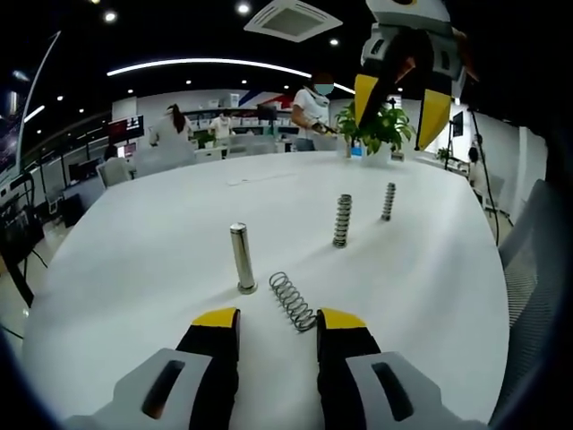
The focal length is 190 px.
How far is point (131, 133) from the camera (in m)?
2.04
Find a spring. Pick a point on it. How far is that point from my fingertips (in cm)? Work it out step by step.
Where the fingertips would meet: at (287, 311), depth ≈ 11.6 cm
Spring: at (292, 299), depth ≈ 13.9 cm
Forward = object depth - fingertip depth = 13.9 - 11.6 = 2.3 cm
Right of the fingertips ≈ 0.4 cm
Down from the fingertips ≈ 0.1 cm
Straight-line distance = sqrt(forward^2 + right^2 + down^2) = sqrt(2.3^2 + 0.4^2 + 0.1^2) = 2.3 cm
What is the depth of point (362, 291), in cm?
14.3
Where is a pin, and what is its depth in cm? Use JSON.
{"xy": [241, 257], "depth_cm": 13.2}
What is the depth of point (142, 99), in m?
3.23
